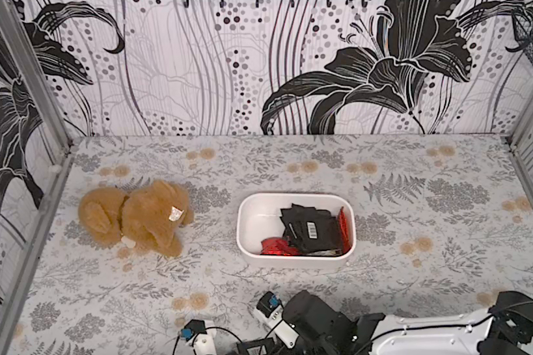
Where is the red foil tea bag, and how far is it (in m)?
(269, 245), 1.002 m
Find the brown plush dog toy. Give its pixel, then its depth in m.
(153, 217), 0.943 m
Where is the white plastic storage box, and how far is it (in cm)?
(258, 214), 106.7 cm
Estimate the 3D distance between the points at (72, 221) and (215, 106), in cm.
43.4
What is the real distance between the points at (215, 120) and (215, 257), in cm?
38.8
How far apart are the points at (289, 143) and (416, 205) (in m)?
0.354
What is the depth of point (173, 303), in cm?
95.3
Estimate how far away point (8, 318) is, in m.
0.973
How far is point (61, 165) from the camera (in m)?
1.244
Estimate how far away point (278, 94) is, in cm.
117.8
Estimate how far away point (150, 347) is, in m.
0.897
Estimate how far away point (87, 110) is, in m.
1.203
